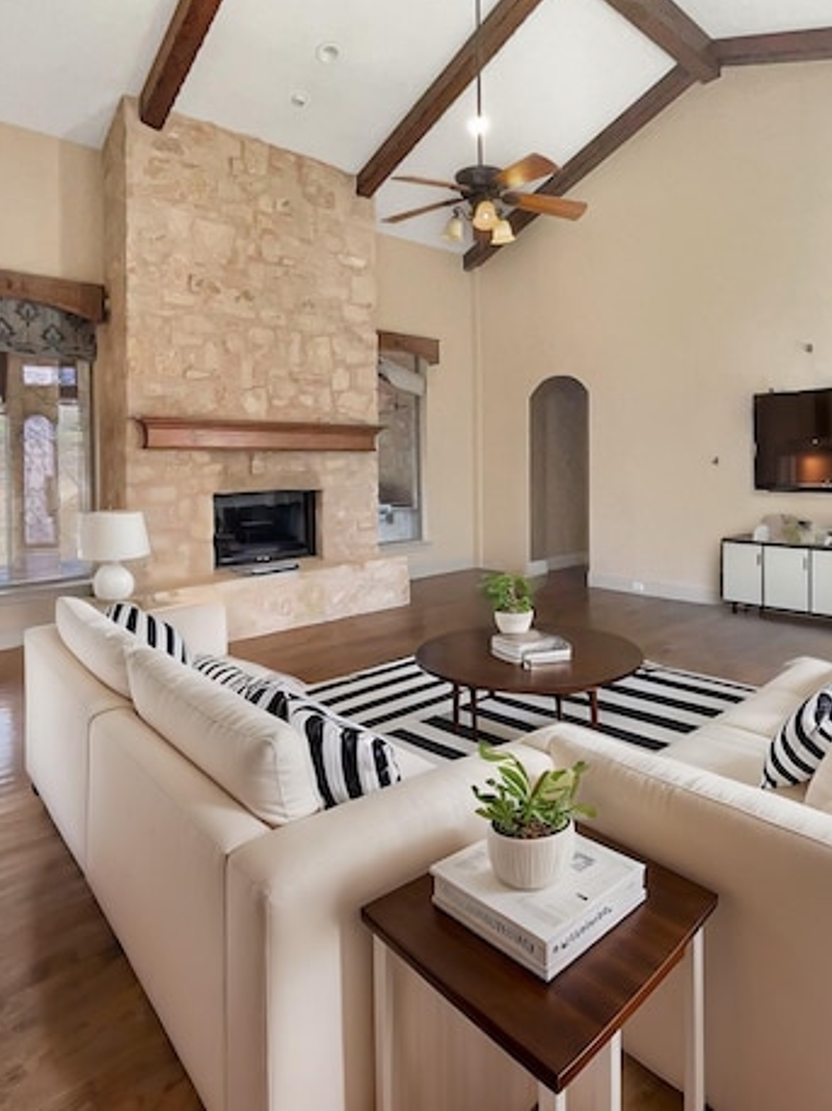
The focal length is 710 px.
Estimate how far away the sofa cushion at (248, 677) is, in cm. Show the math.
Edge pixels: (191, 661), (305, 696)
True size ≈ 39.3 cm
Apparent size = sqrt((305 - 191)^2 + (696 - 661)^2) = 119 px
Depth = focal length * true size / apparent size = 710 * 39.3 / 119 = 234.5 cm
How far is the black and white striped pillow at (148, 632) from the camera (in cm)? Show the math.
Edge pixels: (108, 607), (190, 654)
True size ≈ 36.7 cm
Apparent size = sqrt((190 - 108)^2 + (654 - 607)^2) = 95 px
Depth = focal length * true size / apparent size = 710 * 36.7 / 95 = 274.3 cm
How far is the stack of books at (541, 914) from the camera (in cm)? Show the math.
Edge pixels: (433, 899), (646, 899)
True size ≈ 35.6 cm
Apparent size = 646 - 433 = 213 px
Depth = focal length * true size / apparent size = 710 * 35.6 / 213 = 118.7 cm
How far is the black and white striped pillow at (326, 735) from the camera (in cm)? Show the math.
Edge pixels: (267, 679), (357, 799)
True size ≈ 32.8 cm
Apparent size = sqrt((357 - 267)^2 + (799 - 679)^2) = 150 px
Depth = focal length * true size / apparent size = 710 * 32.8 / 150 = 155.3 cm
